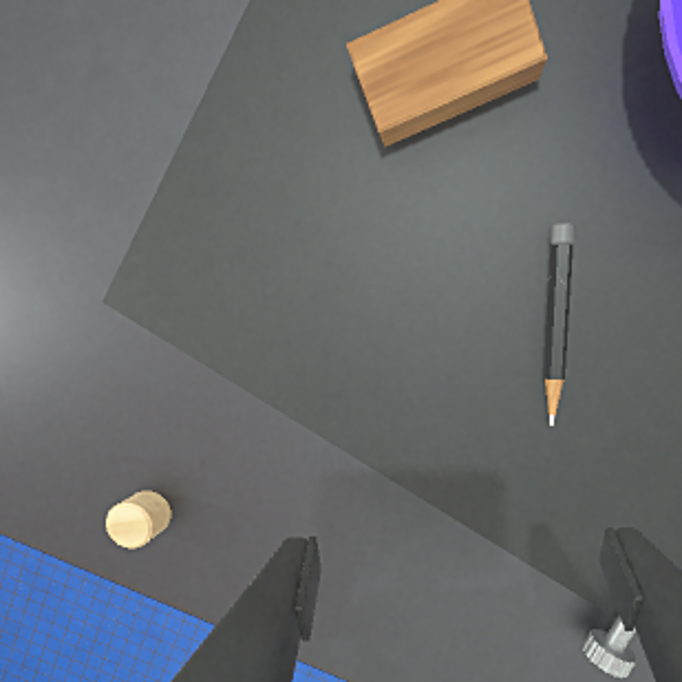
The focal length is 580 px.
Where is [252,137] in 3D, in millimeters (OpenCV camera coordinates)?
(-35, -85, 274)

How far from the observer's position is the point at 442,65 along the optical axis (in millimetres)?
236

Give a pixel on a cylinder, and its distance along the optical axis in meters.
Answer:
[137,519], 0.273 meters

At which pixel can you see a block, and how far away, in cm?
[449,56], 23.6 cm

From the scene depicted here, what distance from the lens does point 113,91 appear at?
286mm

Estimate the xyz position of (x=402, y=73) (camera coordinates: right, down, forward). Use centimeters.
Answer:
(2.6, -10.0, 23.9)

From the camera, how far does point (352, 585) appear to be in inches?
10.93

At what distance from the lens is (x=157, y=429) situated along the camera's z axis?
29.1 centimetres

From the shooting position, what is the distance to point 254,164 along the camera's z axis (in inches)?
10.82

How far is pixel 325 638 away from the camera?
28.2cm

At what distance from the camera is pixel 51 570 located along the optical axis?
4.290 ft

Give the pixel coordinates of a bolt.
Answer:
(612,649)

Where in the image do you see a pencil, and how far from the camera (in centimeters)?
(557,312), 24.4 centimeters

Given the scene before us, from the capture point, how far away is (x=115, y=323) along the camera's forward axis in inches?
11.49

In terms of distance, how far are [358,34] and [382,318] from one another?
11.7 cm
